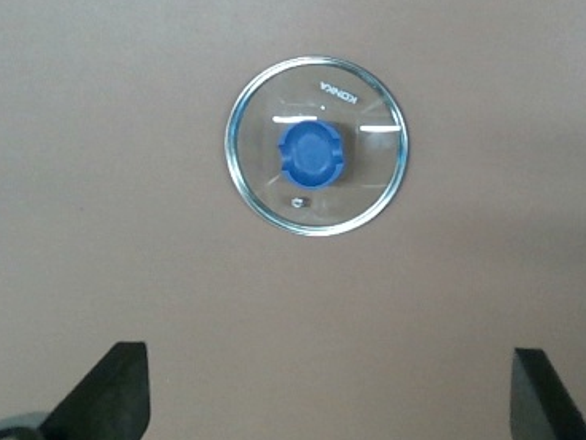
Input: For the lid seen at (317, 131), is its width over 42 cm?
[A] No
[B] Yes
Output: [A] No
